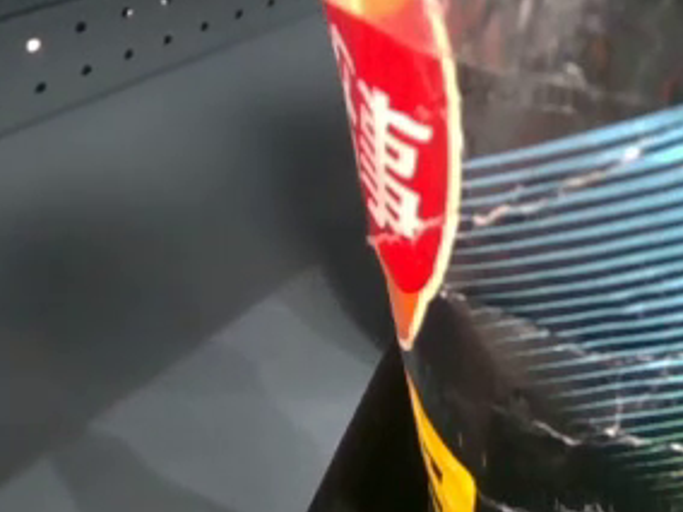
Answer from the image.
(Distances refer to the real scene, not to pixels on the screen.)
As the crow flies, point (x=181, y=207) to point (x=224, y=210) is 2 cm.
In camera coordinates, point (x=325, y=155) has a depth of 44 cm.
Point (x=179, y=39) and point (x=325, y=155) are 10 cm apart.
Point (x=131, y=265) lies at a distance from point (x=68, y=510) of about 12 cm.
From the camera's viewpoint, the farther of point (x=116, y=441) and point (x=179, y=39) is point (x=179, y=39).
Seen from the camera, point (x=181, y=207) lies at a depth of 39 cm.
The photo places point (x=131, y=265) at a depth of 36 cm.
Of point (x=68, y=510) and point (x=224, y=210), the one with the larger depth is point (x=224, y=210).
